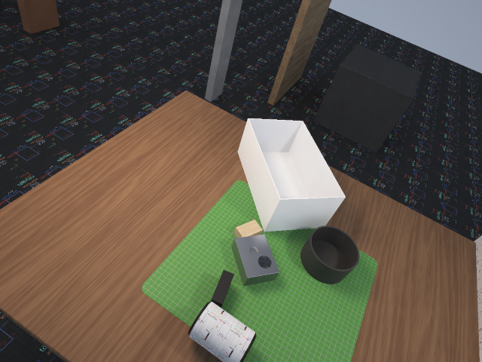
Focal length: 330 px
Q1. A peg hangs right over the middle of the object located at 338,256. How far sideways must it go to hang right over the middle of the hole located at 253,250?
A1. About 19.6cm.

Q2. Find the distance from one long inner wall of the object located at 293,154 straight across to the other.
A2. About 17.7cm.

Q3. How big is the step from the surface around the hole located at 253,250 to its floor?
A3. About 0.6cm.

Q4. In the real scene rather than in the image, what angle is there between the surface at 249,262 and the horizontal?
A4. About 0 degrees.

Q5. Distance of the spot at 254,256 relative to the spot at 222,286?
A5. About 10.9cm.

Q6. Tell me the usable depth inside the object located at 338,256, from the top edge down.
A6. About 5.9cm.

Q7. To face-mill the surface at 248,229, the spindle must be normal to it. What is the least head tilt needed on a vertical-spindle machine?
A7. About 0 degrees.

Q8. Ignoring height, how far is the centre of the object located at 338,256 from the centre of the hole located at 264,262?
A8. About 17.6cm.

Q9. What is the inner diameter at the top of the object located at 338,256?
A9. About 11.7cm.

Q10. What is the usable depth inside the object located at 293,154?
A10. About 12.9cm.

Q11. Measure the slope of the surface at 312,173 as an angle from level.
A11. About 90 degrees.

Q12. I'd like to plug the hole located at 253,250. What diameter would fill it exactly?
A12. About 2.1cm.

